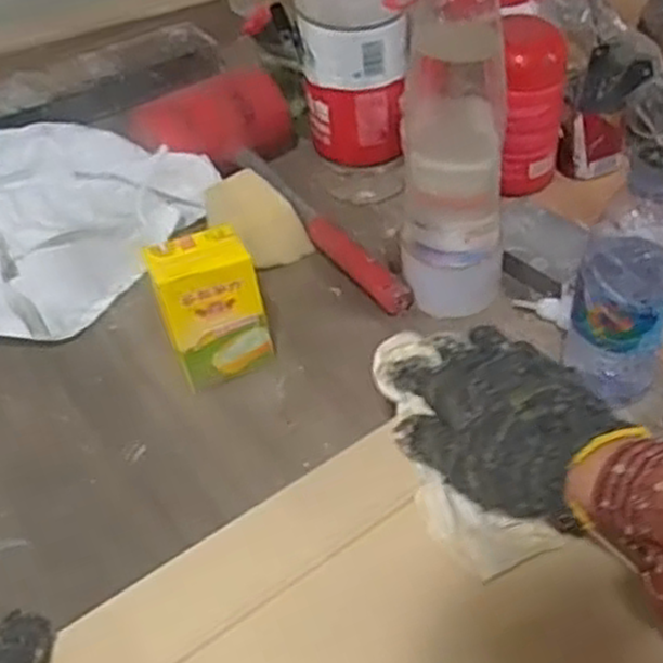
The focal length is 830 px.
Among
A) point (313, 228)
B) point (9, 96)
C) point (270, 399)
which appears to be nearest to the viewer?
point (270, 399)

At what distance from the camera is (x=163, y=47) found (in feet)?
2.997

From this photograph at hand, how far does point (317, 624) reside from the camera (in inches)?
15.77

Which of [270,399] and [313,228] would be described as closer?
[270,399]

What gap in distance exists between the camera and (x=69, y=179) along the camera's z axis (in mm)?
717

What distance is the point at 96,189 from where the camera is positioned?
727 mm

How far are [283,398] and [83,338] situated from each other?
0.170m

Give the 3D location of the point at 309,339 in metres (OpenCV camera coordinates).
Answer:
(-0.014, 0.009, 0.655)

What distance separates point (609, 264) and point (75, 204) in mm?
429

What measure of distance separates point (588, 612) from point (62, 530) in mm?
351

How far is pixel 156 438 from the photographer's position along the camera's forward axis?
0.614 metres

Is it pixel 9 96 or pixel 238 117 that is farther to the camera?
pixel 9 96

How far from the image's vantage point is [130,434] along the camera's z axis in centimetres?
61.8

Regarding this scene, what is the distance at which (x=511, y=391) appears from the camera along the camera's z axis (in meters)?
0.405

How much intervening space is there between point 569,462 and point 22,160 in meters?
0.556

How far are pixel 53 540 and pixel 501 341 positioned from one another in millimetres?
316

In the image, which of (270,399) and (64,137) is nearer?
(270,399)

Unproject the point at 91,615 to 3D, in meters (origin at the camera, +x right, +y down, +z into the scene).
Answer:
(-0.114, 0.140, 0.419)

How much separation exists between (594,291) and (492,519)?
18.3 cm

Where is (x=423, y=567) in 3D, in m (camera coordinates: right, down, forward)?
(0.047, 0.120, 0.409)

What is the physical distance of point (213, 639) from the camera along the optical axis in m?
0.402

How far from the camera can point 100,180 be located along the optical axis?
28.60 inches

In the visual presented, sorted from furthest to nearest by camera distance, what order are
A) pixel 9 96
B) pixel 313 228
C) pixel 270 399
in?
pixel 9 96 → pixel 313 228 → pixel 270 399
